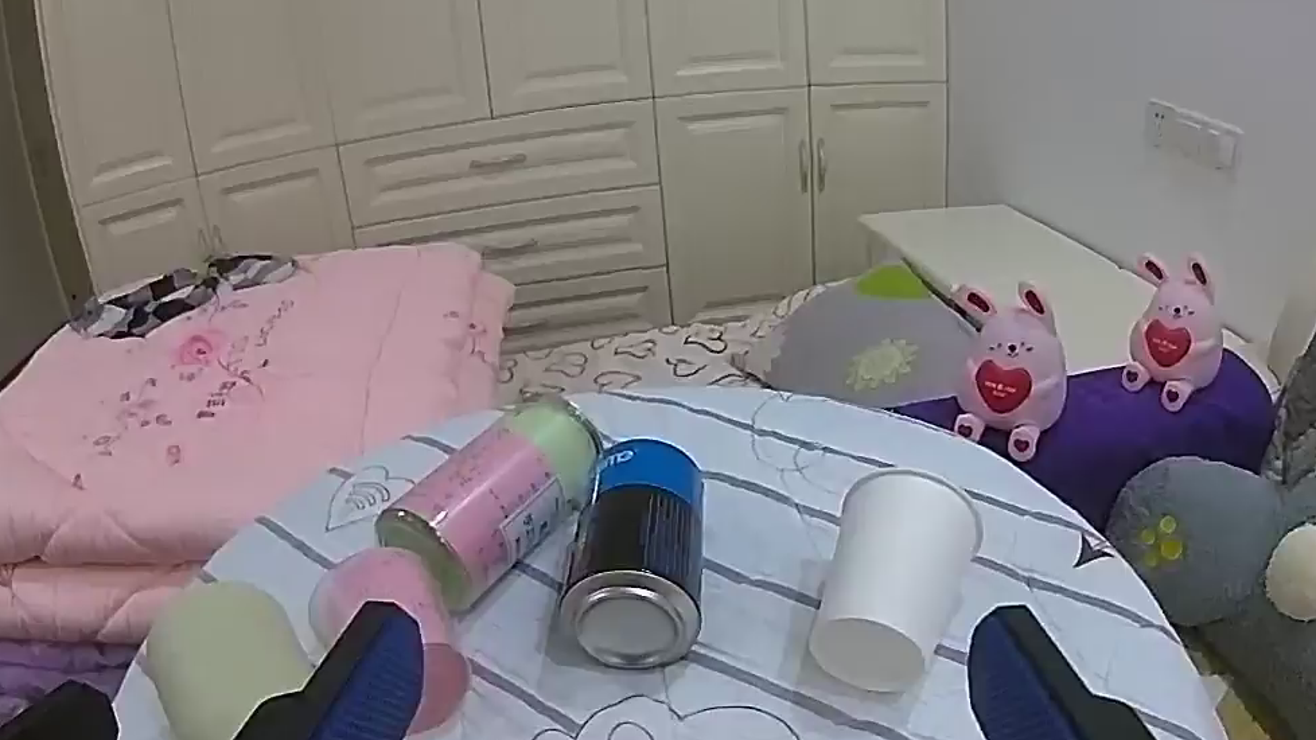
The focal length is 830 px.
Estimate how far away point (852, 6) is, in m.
1.931
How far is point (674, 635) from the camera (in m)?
0.368
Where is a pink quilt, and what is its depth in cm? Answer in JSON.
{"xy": [119, 463], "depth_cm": 87.4}
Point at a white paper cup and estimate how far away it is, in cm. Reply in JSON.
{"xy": [911, 530], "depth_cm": 36.1}
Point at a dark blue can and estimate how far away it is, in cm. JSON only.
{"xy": [627, 608], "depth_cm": 36.0}
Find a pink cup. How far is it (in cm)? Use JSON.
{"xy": [381, 572], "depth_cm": 36.1}
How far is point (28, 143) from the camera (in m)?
2.666
